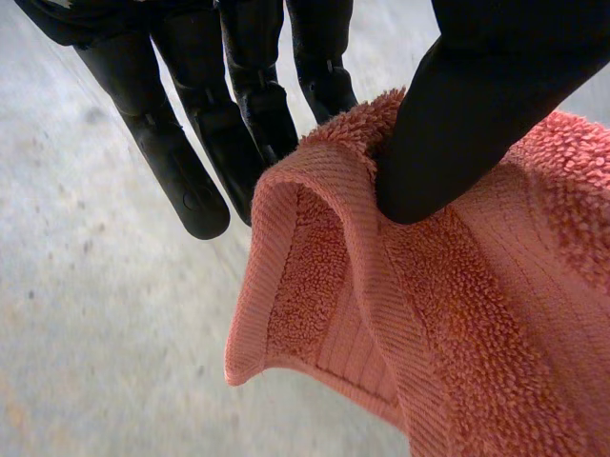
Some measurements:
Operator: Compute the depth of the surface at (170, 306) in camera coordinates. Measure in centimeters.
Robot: 58.6
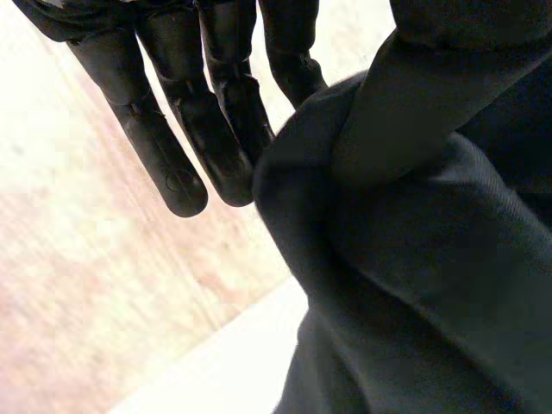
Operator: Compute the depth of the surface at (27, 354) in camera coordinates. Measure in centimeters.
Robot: 56.7
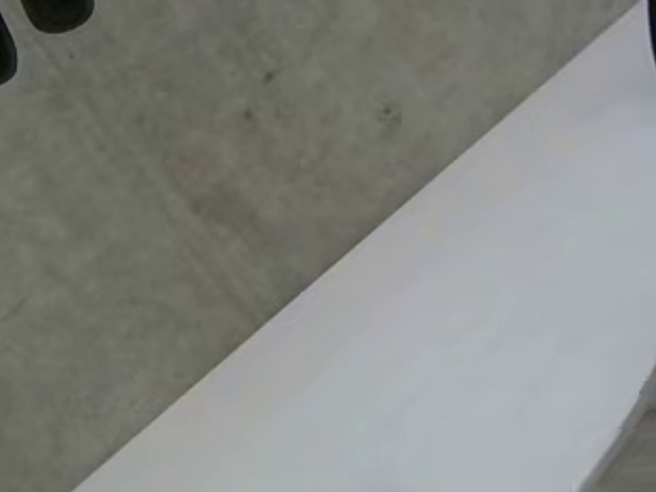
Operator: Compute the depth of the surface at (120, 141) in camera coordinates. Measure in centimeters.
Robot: 68.0
